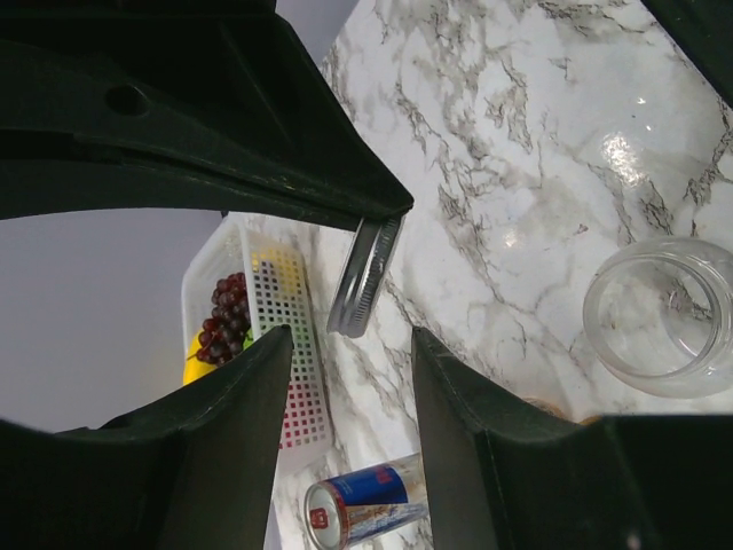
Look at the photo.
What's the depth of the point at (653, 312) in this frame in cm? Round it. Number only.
29
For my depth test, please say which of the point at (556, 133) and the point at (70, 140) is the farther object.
point at (556, 133)
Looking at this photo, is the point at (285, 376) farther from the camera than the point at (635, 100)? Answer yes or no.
no
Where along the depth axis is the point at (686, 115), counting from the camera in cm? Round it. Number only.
28
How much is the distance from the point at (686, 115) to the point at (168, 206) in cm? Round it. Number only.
31
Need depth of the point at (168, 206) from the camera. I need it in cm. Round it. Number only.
14
